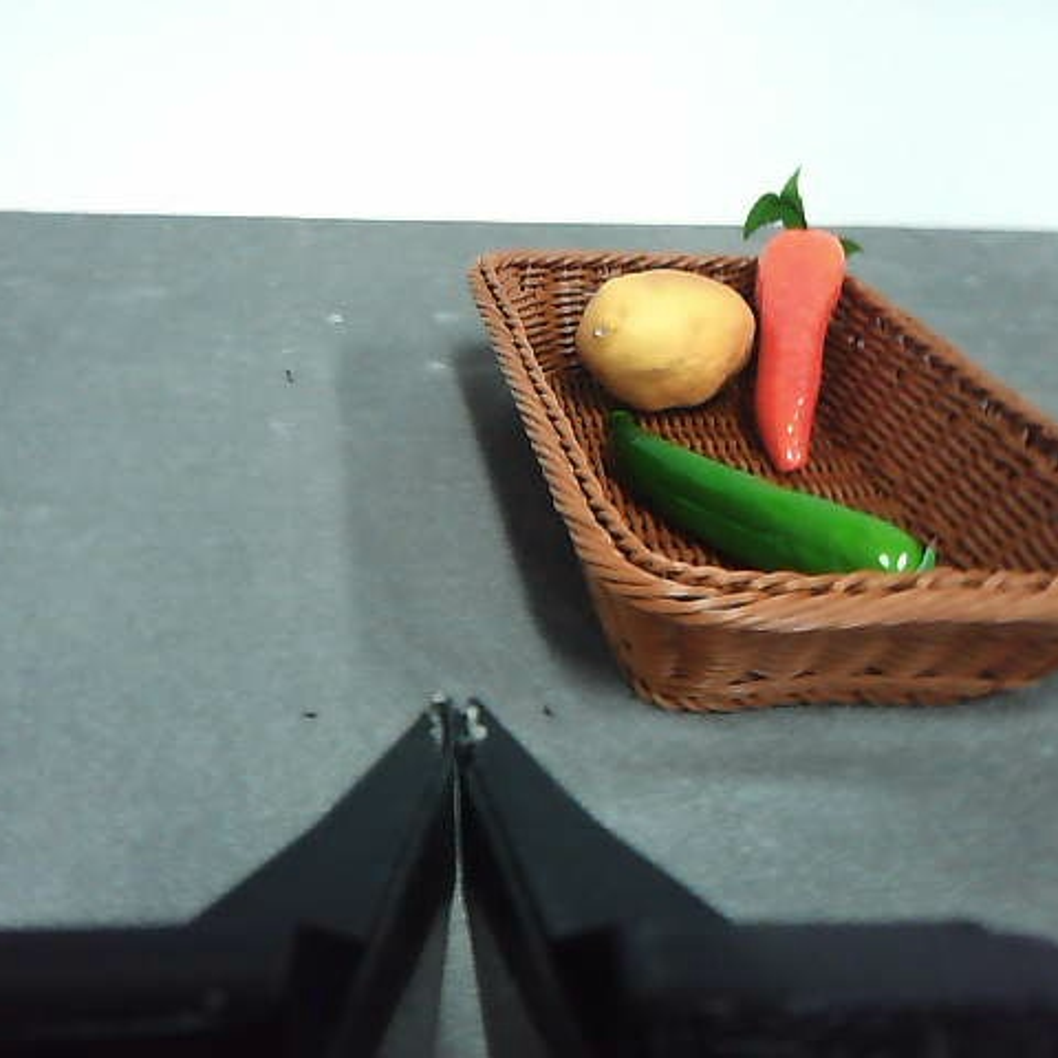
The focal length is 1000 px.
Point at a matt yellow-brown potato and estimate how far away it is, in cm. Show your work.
Position in the image: (666, 336)
Edges: (574, 340), (754, 340)
Size in pixels = 754 - 574 = 180 px
True size ≈ 8.2 cm
Depth = focal length × true size / size in pixels = 1000 × 8.2 / 180 = 45.6 cm
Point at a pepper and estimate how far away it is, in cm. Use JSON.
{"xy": [754, 508], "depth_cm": 35.2}
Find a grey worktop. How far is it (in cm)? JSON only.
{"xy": [91, 532], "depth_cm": 37.7}
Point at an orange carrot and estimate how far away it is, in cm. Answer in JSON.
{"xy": [794, 340], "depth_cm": 45.2}
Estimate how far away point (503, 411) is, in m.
0.489
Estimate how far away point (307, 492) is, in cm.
41.2
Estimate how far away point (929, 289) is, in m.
0.689
